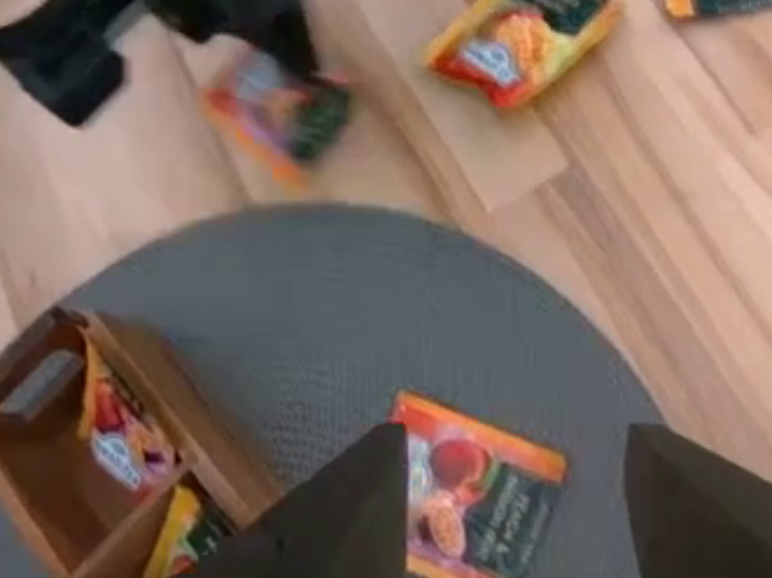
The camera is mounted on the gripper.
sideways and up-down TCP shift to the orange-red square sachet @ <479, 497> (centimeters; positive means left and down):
[0.0, 11.5]
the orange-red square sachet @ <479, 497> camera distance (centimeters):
30.2
